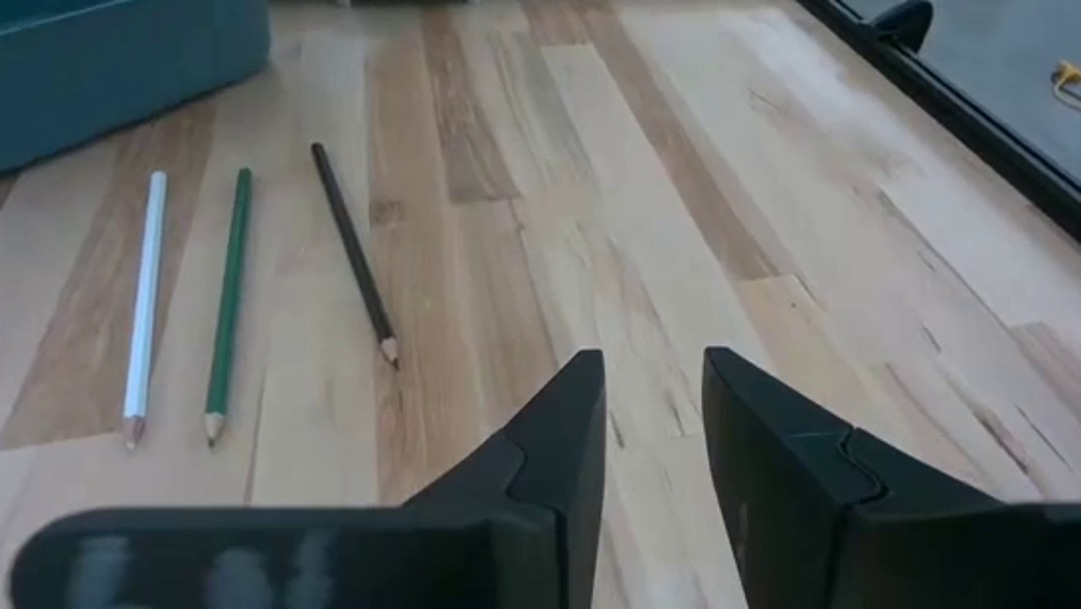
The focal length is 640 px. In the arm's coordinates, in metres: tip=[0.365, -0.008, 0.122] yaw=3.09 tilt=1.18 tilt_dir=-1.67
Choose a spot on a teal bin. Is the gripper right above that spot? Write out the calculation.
Teal bin: pixel (97, 8)
Spot straight below the gripper: below the image
Gap right in the image ≈ -0.261 m
Gap up in the image ≈ 0.258 m
Image right, in the arm's axes = (cos(yaw), sin(yaw)) = (cos(3.09), sin(3.09)) = (-0.999, 0.052)
Image up, in the arm's axes = (-sin(yaw), cos(yaw)) = (-0.052, -0.999)
Move = gap right · image right + gap up · image up = -0.261 · (-0.999, 0.052) + 0.258 · (-0.052, -0.999) = (0.247, -0.271) m
Target = tip + move = (0.365, -0.008) + (0.247, -0.271) = (0.612, -0.279) m
Distance to move = √(0.247² + (-0.271)²) = 0.367 m
Lined up (within 0.02 m)? 0.367 ≥ 0.02, so no
